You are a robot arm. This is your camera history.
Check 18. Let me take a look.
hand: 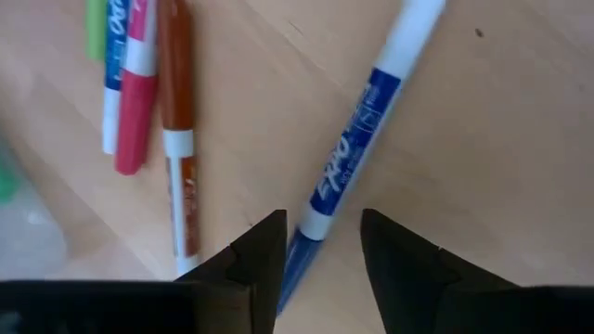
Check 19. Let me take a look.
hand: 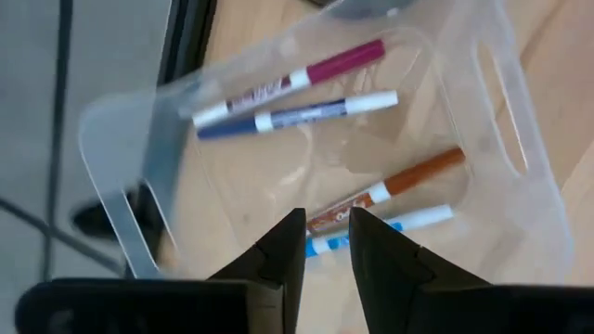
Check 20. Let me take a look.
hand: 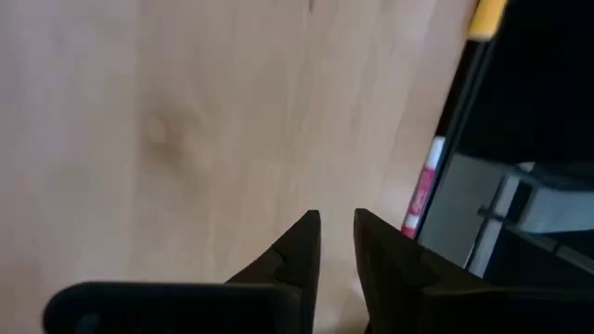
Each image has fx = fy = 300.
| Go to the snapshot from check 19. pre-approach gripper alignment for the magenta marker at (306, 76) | Left: 1cm, up: 5cm |
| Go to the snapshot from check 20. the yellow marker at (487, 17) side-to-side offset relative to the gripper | Right: 15cm |
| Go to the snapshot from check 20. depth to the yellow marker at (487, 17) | 25cm |
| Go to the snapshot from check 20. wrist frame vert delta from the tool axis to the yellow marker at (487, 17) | Up: 9cm |
